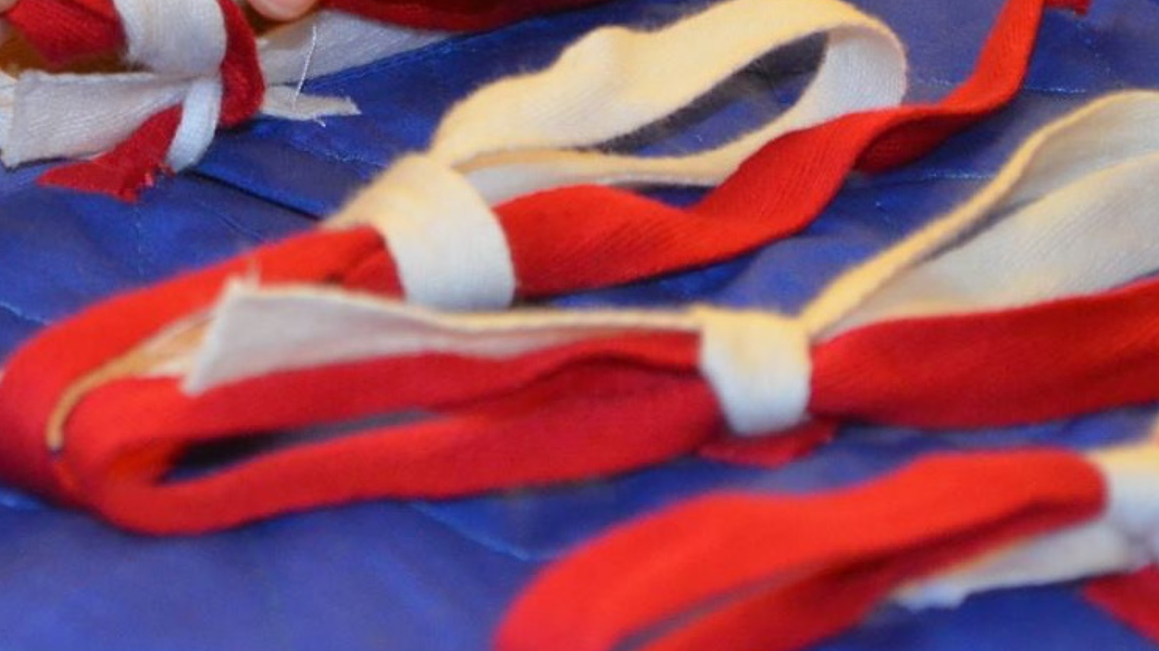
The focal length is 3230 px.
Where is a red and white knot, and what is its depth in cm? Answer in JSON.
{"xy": [148, 58], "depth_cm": 41.0}
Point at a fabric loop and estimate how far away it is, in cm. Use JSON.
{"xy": [436, 235], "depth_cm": 35.4}
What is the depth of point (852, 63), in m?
0.41
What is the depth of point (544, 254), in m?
0.37
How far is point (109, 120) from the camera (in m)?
0.41
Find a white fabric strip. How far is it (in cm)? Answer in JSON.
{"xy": [734, 341], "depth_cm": 34.4}
